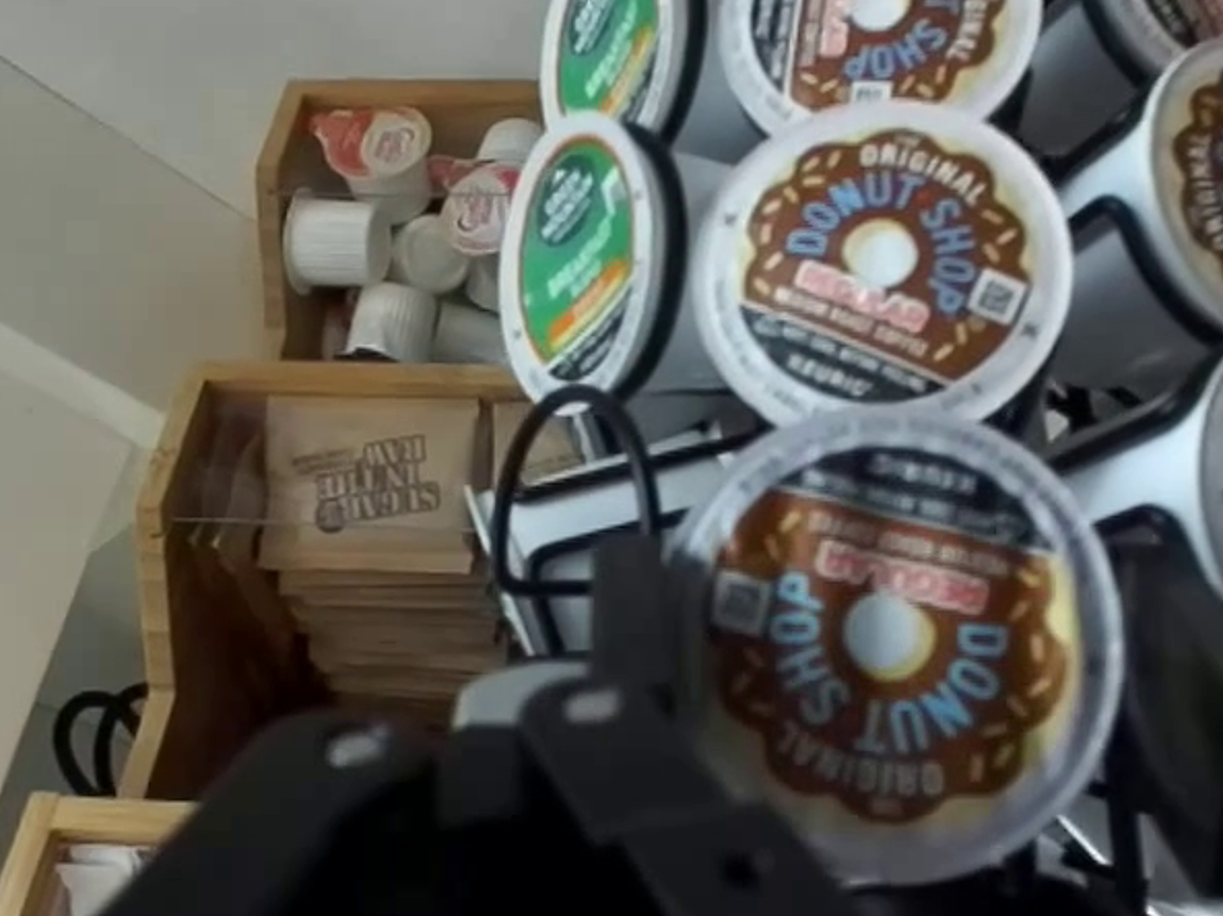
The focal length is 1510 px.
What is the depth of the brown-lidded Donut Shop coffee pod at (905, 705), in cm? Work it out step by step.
Physical span ≈ 5.2 cm
Opposite edges: (882, 405), (919, 886)
Span in pixels = √((919 − 882)² + (886 − 405)²) = 482 px
Depth = focal length × physical span ÷ span in pixels = 1510 × 5.2 ÷ 482 = 16.3 cm
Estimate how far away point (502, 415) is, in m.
0.449
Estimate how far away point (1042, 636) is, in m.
0.162
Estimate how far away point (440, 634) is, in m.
0.468
